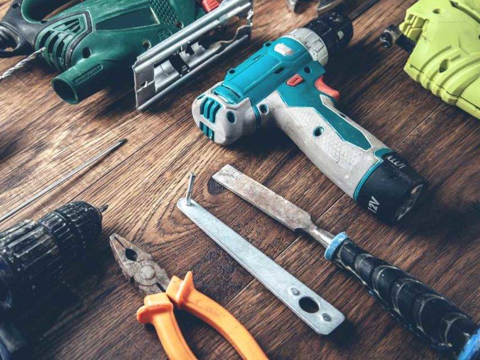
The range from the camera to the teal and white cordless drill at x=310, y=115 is 71.0 cm.
